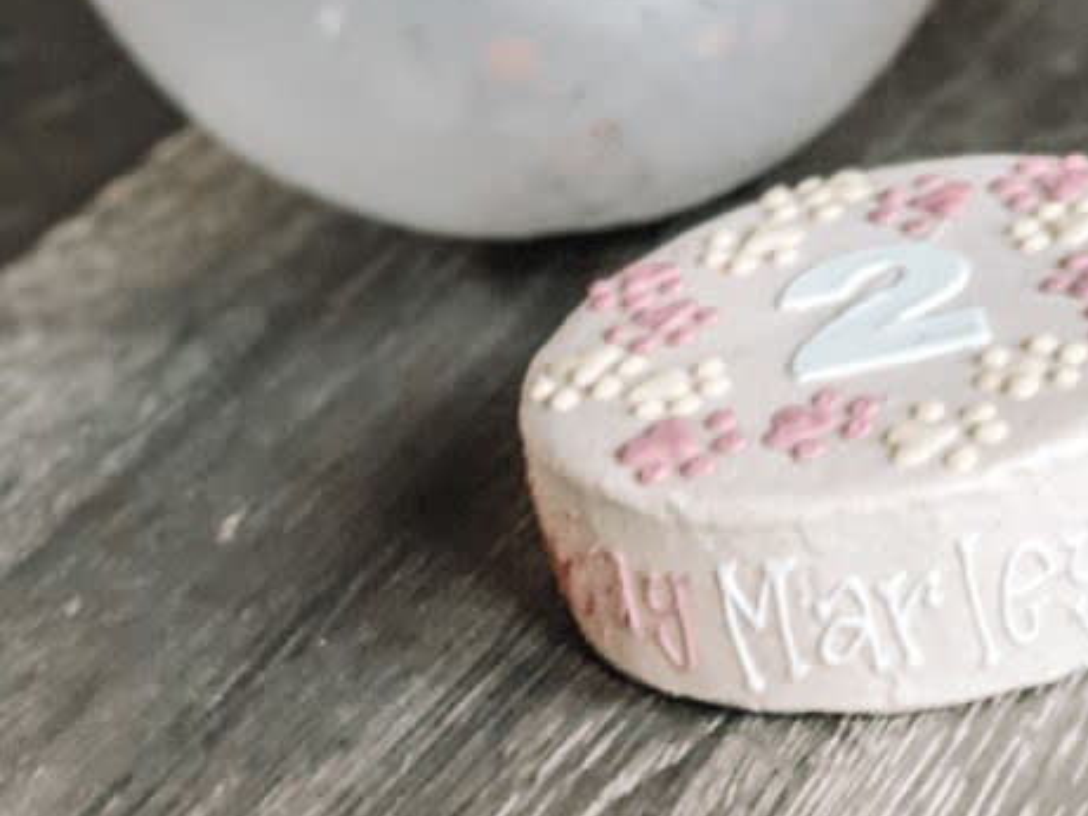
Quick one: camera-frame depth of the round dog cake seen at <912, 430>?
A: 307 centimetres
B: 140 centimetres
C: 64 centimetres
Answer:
C: 64 centimetres
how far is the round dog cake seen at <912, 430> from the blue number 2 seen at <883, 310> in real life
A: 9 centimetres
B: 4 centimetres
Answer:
B: 4 centimetres
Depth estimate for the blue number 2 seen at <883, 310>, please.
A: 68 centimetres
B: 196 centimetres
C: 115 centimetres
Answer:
A: 68 centimetres
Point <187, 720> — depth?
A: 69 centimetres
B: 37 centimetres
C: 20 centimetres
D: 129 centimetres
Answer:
A: 69 centimetres
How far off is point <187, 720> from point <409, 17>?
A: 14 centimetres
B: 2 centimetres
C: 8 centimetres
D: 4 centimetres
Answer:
A: 14 centimetres
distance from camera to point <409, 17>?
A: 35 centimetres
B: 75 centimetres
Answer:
B: 75 centimetres
